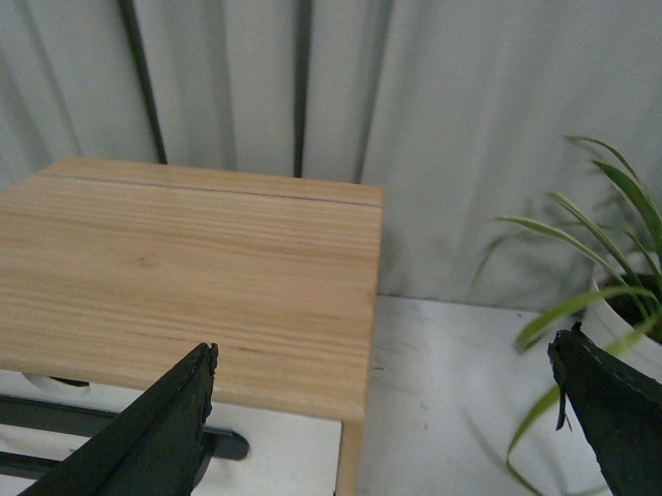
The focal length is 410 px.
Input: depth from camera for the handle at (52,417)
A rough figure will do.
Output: 10 in
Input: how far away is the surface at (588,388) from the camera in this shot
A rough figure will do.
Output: 4 in
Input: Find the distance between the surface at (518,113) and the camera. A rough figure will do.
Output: 16 in
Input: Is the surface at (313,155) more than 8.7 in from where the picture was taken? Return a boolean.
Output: true
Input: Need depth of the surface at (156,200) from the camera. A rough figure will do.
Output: 15 in
